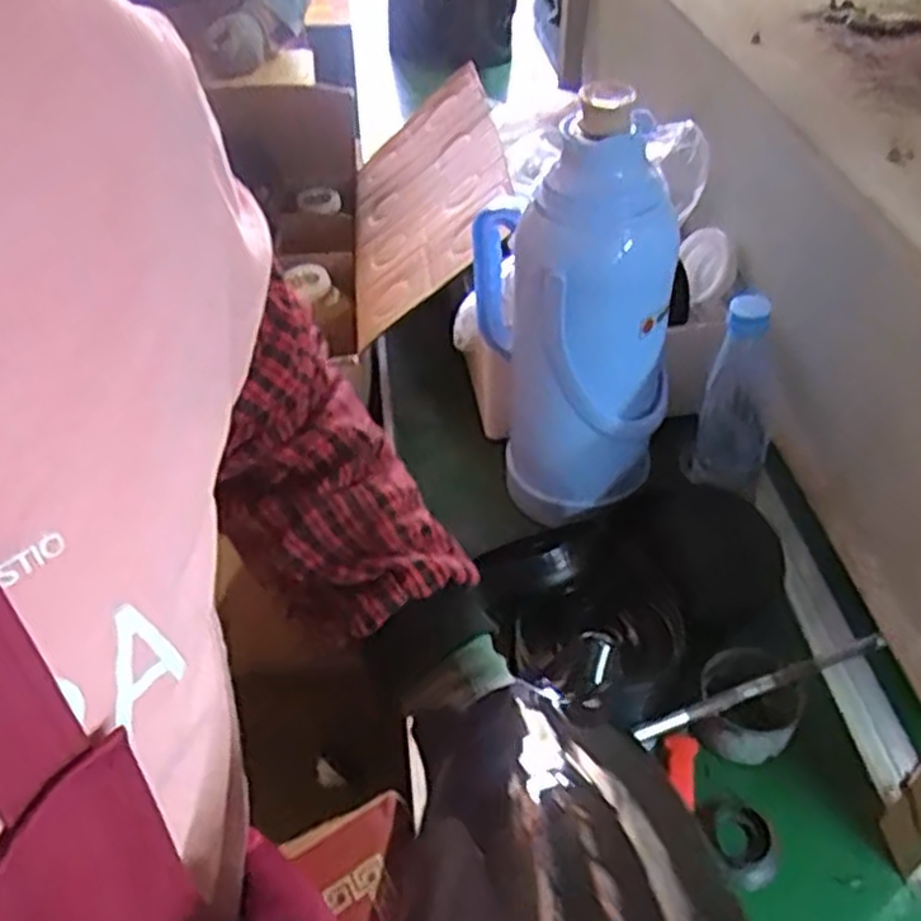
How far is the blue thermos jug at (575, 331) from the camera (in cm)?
72.1
